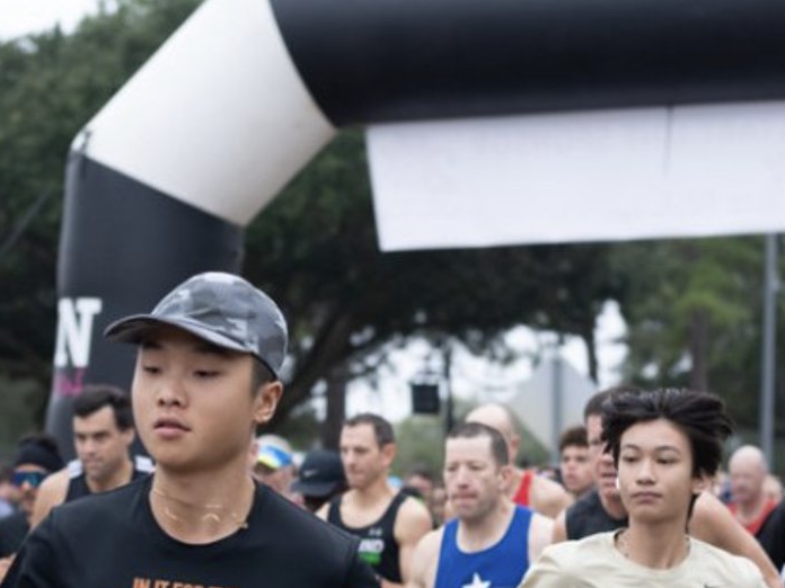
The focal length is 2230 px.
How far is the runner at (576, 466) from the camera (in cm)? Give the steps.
Opposite edges: (568, 427), (579, 497)
Physical span ≈ 33.7 cm
Apparent span = sqrt((579 - 568)^2 + (497 - 427)^2) = 71 px
Depth = focal length * physical span / apparent span = 2230 * 33.7 / 71 = 1058.5 cm
